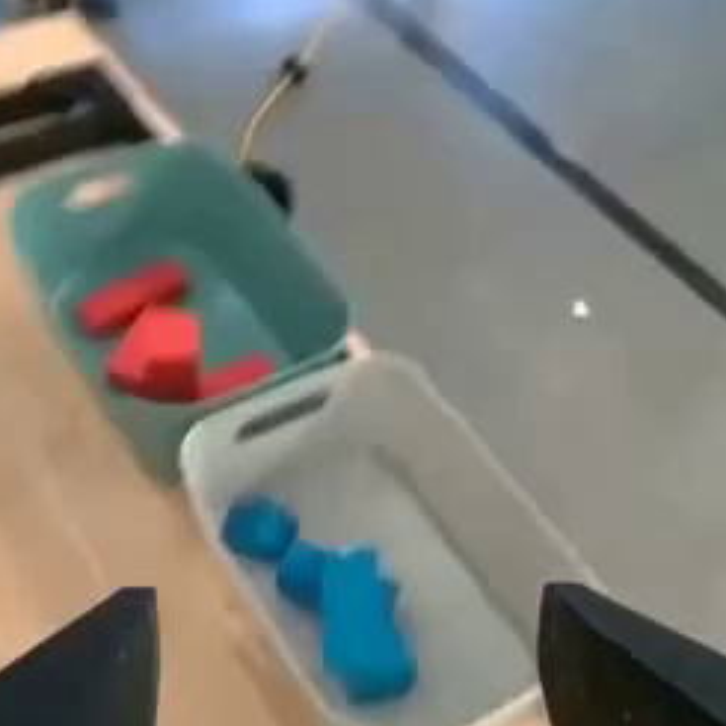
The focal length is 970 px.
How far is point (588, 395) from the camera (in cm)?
177.4
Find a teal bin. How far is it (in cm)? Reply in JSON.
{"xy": [149, 205], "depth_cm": 63.9}
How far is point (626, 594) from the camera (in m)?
1.522
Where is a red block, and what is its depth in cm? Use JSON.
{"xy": [155, 354], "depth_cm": 52.0}
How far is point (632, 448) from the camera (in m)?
1.707
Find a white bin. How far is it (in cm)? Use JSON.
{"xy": [348, 443], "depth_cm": 56.3}
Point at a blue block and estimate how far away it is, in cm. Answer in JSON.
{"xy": [262, 525], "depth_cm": 52.1}
